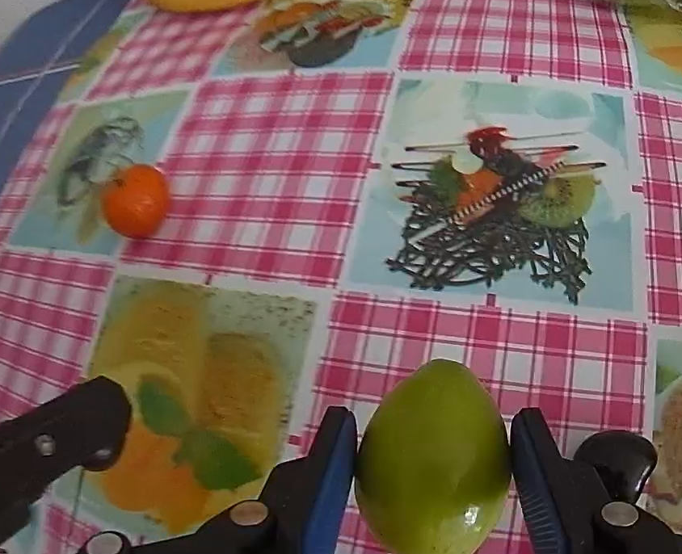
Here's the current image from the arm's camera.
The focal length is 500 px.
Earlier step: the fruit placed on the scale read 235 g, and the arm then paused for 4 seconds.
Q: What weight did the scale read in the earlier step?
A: 235 g
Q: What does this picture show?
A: A gripper's fingers are around a smooth green fruit above a table with a patterned cloth, with a small orange fruit farther back.
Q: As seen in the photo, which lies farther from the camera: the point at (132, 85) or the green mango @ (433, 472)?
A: Of the pair the point at (132, 85) and the green mango @ (433, 472), the one farther out is the point at (132, 85).
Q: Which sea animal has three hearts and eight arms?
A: An octopus has three hearts and eight arms.
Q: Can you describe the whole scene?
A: A tablecloth with pink and white checks and printed food pictures covers the surface. Dark gripper fingers sit on either side of a shiny green fruit in the foreground, and a small orange fruit rests toward the left. Part of something yellow shows at the top edge.
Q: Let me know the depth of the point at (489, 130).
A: The estimated depth of the point at (489, 130) from the camera is 0.217 meters.
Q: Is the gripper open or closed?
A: It is partly open, with its fingers on either side of an object.
